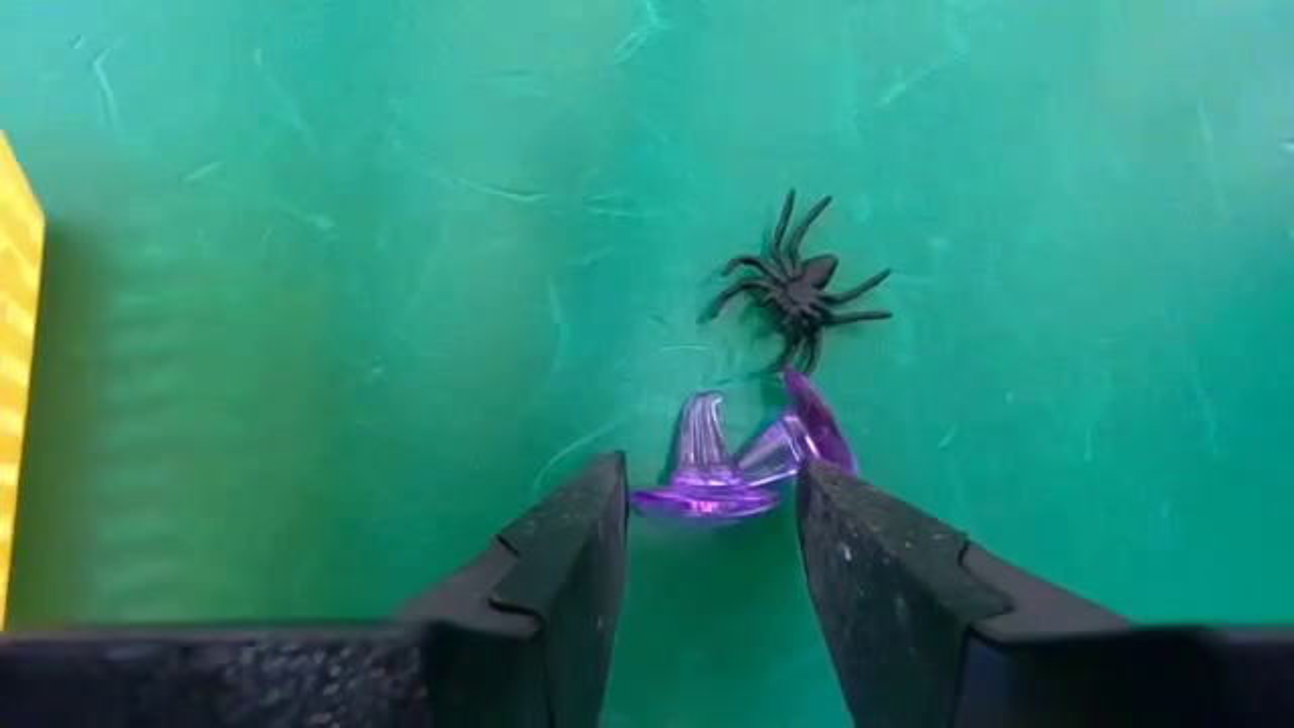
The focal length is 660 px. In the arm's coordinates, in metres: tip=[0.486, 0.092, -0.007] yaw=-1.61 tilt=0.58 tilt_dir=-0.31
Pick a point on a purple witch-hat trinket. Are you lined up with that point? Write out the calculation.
Purple witch-hat trinket: pixel (704, 460)
Where the gripper would land: (712, 484)
Offset right in the image ≈ -0.003 m
Offset up in the image ≈ 0.004 m
Image right, in the arm's axes = (cos(yaw), sin(yaw)) = (cos(-1.61), sin(-1.61)) = (-0.039, -0.999)
Image up, in the arm's axes = (-sin(yaw), cos(yaw)) = (0.999, -0.039)
Move = offset right * image right + offset up * image up = -0.003 * (-0.039, -0.999) + 0.004 * (0.999, -0.039) = (0.004, 0.003) m
New position = tip + move = (0.486, 0.092) + (0.004, 0.003) = (0.490, 0.095) m
Distance to move = sqrt(0.004^2 + 0.003^2) = 0.005 m
Lined up (within 0.02 m)? 0.005 < 0.02, so yes
